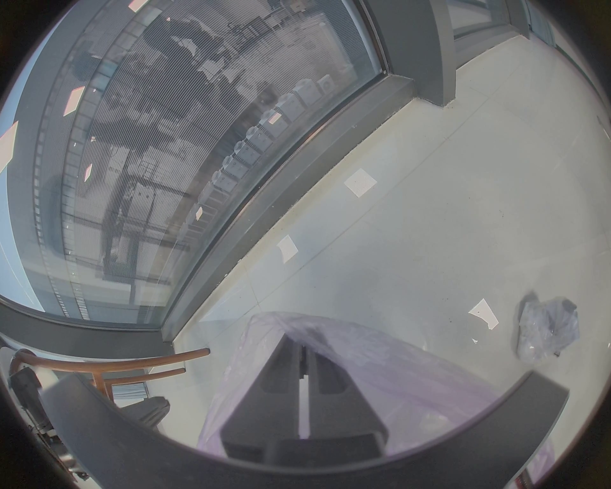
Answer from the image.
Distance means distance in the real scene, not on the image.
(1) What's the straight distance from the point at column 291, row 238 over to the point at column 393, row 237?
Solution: ~21 cm
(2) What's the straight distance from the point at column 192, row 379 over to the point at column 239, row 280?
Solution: ~57 cm
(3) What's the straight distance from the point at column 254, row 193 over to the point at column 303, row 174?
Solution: ~13 cm
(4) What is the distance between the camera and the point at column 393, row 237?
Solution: ~25 cm
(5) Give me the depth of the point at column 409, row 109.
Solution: ~27 cm
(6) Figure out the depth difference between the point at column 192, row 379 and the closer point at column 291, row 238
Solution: ~13 cm
